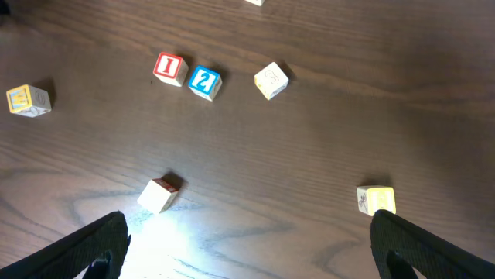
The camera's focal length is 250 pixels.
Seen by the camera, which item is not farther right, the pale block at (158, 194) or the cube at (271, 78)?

the pale block

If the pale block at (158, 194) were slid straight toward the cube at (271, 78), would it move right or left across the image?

right

